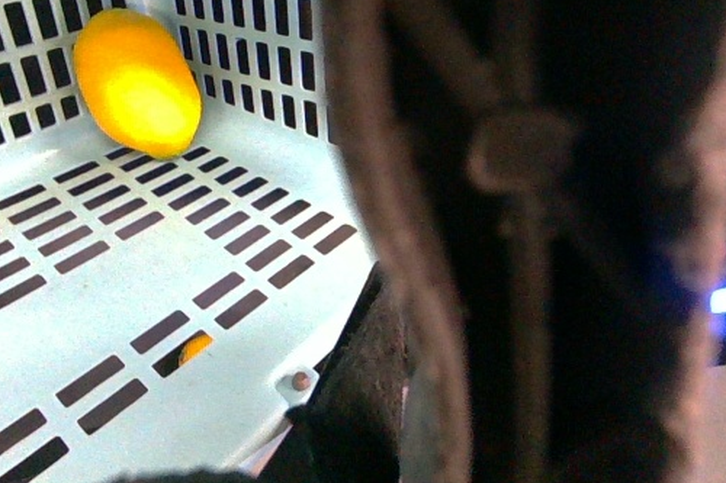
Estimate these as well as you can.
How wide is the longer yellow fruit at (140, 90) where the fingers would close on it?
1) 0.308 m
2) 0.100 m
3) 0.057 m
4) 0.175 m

3

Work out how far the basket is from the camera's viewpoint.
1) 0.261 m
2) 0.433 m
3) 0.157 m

1

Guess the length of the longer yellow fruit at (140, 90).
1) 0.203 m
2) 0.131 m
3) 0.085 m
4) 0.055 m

3

